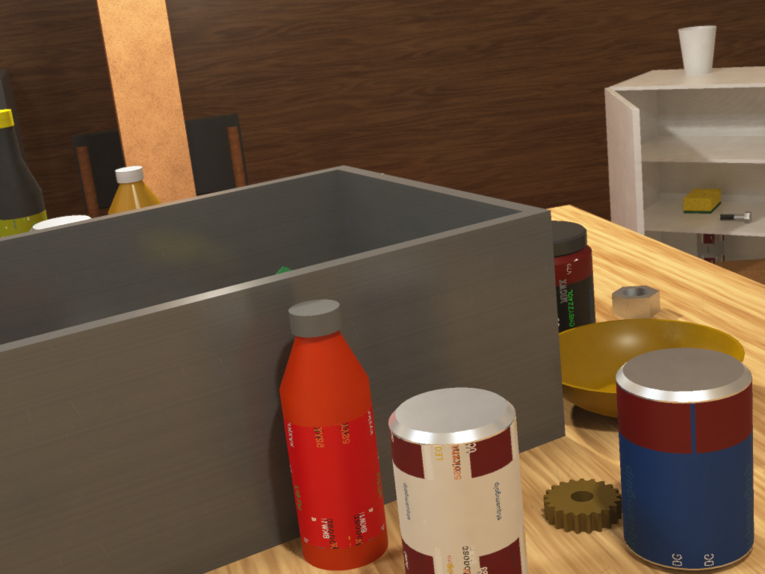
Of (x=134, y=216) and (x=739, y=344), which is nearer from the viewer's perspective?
(x=739, y=344)

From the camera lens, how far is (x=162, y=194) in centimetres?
214.4

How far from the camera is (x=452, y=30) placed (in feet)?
12.936

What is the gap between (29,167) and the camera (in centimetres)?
380.3

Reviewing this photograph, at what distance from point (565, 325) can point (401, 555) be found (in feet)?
1.155

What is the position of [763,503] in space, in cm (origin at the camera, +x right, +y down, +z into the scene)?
(23.6, 13.4, 68.1)

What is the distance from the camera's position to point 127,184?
4.029 feet

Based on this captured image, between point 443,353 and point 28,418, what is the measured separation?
271 millimetres

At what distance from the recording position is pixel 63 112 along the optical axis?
12.386 ft

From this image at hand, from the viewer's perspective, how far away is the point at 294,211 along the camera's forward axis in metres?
0.976

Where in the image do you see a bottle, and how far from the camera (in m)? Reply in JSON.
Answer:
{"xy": [332, 443], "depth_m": 0.635}

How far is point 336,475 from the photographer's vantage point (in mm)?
641

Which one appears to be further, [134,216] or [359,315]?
[134,216]

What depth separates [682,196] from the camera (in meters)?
2.836

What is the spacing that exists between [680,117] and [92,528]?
2404 millimetres

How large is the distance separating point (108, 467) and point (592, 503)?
29.3 centimetres

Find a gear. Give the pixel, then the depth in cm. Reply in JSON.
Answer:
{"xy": [583, 506], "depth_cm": 67.6}

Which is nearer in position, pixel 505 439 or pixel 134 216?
pixel 505 439

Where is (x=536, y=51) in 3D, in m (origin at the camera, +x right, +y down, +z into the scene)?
(0.565, -0.861, 4.020)
